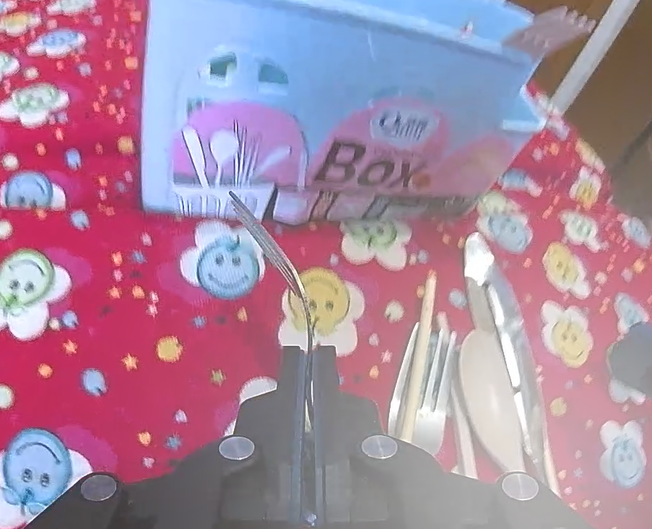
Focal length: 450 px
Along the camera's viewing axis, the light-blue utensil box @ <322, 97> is 150 mm out.
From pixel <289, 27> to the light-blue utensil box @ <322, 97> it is 31 mm.
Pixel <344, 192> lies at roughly 200 mm from the camera.
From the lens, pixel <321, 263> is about 196 mm away.
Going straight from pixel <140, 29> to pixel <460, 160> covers 240 mm.
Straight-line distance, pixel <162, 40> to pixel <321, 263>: 113 mm.
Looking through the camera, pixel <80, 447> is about 123 mm away.
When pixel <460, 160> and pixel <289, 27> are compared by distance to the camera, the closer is pixel <289, 27>.
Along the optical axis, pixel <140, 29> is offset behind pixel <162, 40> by 146 mm.
